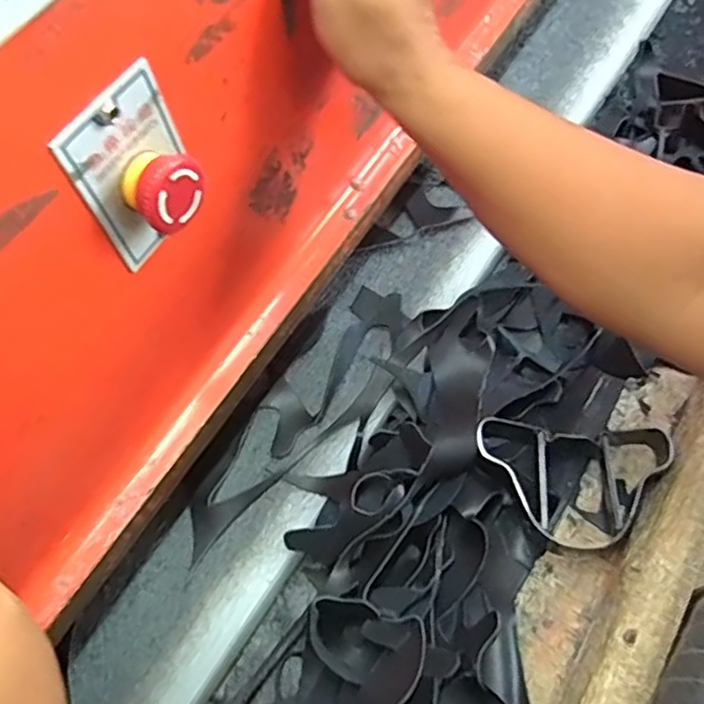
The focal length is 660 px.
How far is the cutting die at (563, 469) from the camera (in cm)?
46.8
